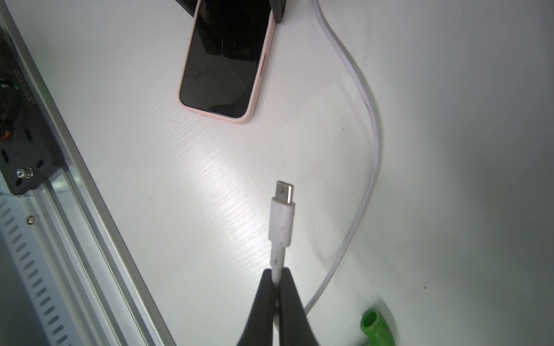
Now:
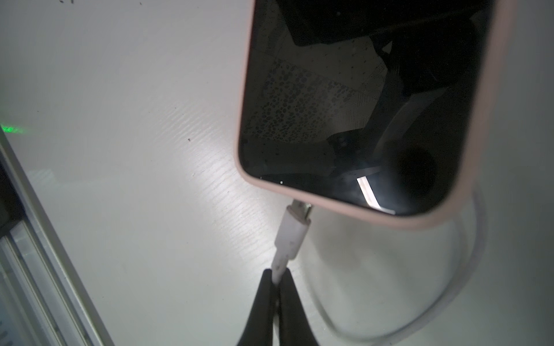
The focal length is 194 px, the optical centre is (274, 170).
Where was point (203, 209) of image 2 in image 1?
[217, 142]
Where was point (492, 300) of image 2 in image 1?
[435, 187]
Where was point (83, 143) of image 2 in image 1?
[119, 99]
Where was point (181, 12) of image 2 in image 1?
out of view
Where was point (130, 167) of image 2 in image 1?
[158, 114]
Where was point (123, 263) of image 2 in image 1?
[149, 195]
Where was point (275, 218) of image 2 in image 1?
[275, 142]
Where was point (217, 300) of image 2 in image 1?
[228, 216]
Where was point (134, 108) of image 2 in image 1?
[163, 69]
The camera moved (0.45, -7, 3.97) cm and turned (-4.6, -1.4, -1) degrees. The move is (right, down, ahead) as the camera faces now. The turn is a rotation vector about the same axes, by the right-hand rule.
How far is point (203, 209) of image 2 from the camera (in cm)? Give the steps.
In image 1: (217, 142)
Lens distortion: small
With the camera's turn undone = (217, 142) rotated by (4.6, 1.4, 1) degrees = (222, 125)
Parallax in y = 125 - 209 = -84 px
Pixels from centre = 125 - 170 = -45 px
Depth = (focal length * move down - pixels from centre * move ahead) / parallax = (194 * (-7) - (-45) * 3.97) / (-84) = (-1358 - (-178.65)) / (-84) = -1179.35 / (-84) = 14.0 cm
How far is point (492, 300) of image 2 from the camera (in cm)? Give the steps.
In image 1: (435, 187)
Lens distortion: small, but non-square pixels can throw off triangulation
Estimated depth ≈ 11.6 cm
